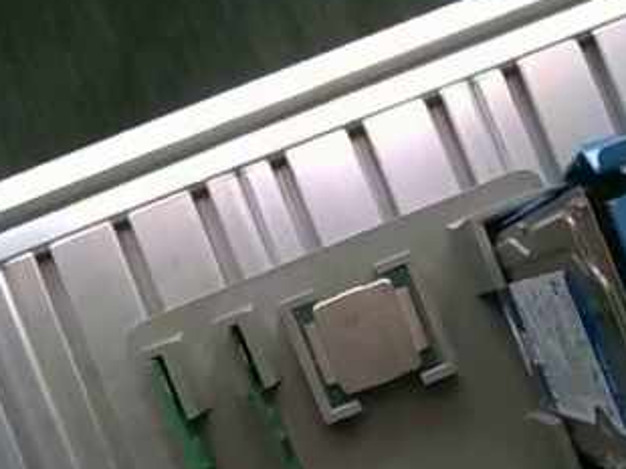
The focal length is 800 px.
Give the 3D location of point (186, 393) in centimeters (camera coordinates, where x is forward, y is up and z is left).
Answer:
(34.2, -6.9, 5.4)

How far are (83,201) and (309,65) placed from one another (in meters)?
0.13

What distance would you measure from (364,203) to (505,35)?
0.350ft

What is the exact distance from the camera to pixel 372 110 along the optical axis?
386mm

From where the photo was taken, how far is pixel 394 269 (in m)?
0.36

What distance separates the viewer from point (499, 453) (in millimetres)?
357

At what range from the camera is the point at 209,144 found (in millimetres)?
389

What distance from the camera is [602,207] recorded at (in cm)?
22.0

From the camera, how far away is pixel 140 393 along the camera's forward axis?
370 mm

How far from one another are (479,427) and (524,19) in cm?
19.8

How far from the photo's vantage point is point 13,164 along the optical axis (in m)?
1.24

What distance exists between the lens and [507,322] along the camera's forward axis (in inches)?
14.02

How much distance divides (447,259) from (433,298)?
1.9cm

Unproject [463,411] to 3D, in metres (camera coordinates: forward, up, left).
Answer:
(0.359, -0.082, -0.069)

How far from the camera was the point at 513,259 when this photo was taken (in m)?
0.31

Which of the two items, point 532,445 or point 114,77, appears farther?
point 114,77

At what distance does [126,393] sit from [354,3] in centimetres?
100.9

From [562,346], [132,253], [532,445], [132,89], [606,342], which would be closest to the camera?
[606,342]

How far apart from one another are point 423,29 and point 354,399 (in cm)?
17.9

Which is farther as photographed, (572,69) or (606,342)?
(572,69)

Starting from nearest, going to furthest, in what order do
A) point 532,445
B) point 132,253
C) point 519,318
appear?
point 519,318, point 532,445, point 132,253

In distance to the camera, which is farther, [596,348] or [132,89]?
[132,89]

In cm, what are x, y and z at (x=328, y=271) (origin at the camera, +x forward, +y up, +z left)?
(36.9, -1.8, -0.7)
